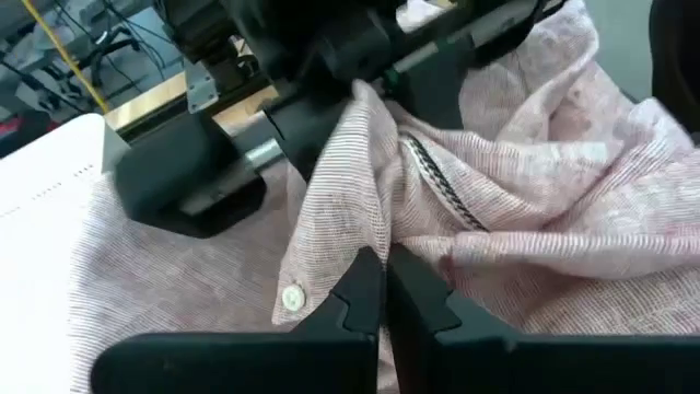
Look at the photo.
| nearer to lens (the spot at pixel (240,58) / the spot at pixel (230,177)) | the spot at pixel (230,177) |
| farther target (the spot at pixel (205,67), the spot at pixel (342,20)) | the spot at pixel (205,67) |
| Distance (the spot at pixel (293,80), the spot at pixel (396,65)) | 4 centimetres |
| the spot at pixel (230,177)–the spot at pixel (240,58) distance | 45 centimetres |
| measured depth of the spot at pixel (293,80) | 15 centimetres |
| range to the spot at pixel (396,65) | 14 centimetres |
